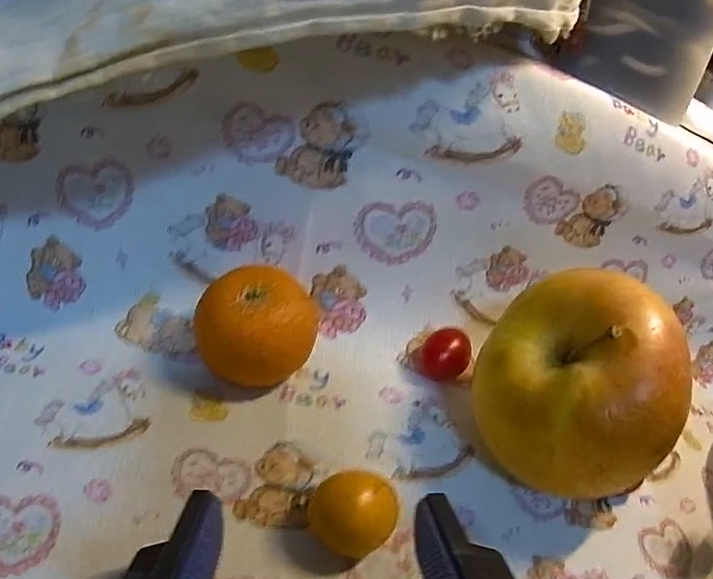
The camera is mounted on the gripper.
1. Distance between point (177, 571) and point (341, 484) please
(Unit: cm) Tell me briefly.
Roughly 7.6 cm.
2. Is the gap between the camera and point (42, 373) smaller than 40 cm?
Yes.
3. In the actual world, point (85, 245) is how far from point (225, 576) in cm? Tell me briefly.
Roughly 15.2 cm.
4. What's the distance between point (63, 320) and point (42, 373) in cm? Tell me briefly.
Approximately 3.1 cm.
